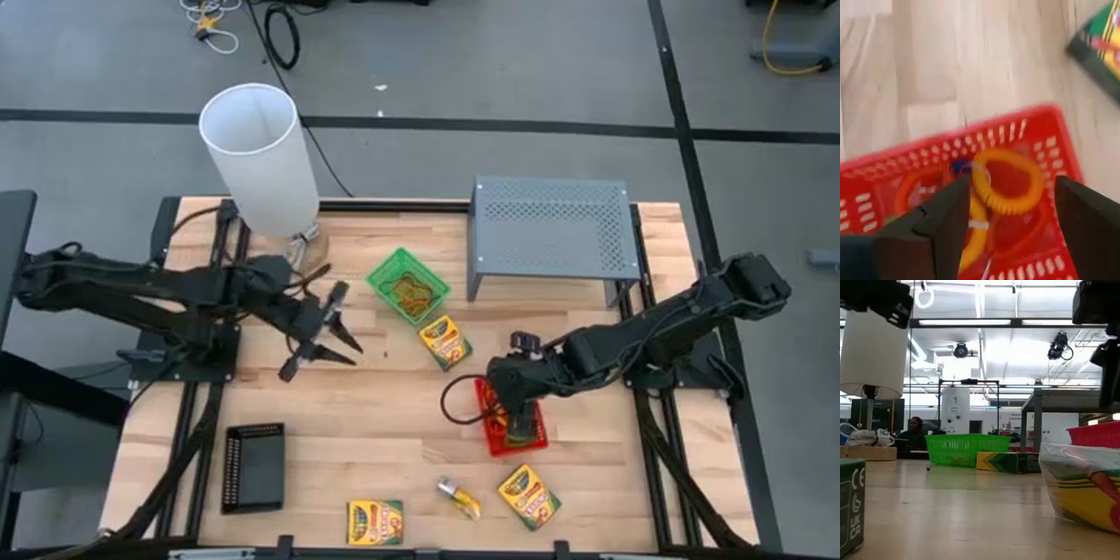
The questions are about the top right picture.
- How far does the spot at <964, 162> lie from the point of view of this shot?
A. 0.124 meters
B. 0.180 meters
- B.
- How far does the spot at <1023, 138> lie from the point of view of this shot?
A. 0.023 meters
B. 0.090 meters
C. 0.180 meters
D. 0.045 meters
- C.
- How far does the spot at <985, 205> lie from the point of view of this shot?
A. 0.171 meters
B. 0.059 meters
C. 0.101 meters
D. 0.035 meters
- A.
